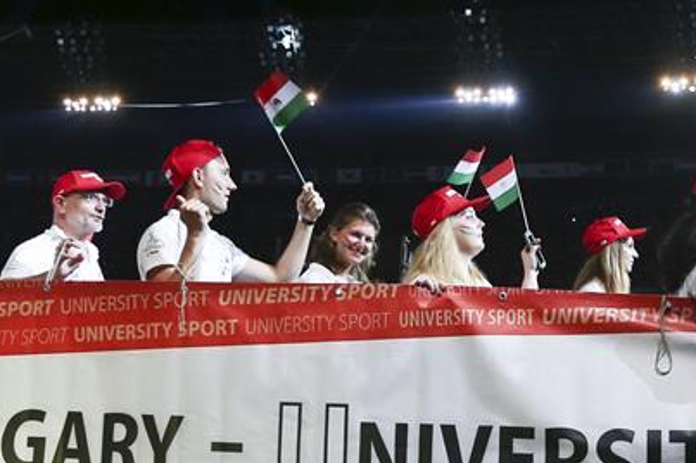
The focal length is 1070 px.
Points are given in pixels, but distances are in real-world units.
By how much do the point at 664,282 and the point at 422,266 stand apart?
1.00m

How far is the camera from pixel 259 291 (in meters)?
3.37

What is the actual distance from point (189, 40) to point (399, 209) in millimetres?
6384

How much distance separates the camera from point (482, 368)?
3.19 meters

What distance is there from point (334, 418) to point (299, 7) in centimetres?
1760

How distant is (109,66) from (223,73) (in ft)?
7.25

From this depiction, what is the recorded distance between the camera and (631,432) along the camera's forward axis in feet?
10.1

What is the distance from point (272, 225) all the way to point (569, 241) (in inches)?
275

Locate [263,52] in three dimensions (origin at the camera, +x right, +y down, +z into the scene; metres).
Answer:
(-1.61, -3.43, 21.34)

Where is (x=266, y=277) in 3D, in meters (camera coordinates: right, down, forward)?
(-0.34, 0.19, 4.52)

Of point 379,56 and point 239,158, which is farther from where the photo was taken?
point 239,158

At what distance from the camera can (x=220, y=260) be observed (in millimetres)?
4179

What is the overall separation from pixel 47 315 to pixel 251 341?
2.30 feet

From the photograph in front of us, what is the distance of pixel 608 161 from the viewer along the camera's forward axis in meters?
24.7

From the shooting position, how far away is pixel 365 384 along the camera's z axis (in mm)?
3245

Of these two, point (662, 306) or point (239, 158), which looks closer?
point (662, 306)

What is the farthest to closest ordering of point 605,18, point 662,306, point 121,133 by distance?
point 121,133 > point 605,18 > point 662,306

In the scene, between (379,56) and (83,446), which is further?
(379,56)

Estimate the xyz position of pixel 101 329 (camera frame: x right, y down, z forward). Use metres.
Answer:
(-0.79, 0.32, 3.49)

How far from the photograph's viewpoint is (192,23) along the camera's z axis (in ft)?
69.4

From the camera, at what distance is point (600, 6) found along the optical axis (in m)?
20.2

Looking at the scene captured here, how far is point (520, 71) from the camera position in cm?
2123

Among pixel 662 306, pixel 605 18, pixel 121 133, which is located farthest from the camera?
pixel 121 133
